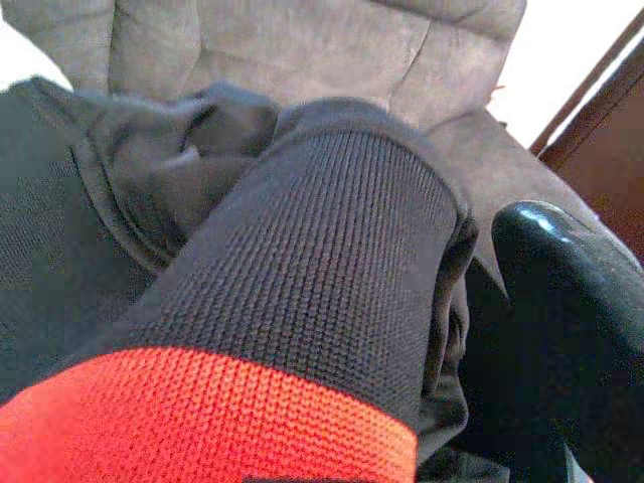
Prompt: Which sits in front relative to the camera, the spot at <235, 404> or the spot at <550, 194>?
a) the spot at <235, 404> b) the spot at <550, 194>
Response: a

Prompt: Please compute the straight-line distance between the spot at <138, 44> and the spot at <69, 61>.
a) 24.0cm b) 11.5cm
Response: b

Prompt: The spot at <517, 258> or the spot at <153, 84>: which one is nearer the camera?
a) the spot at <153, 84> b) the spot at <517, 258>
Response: b

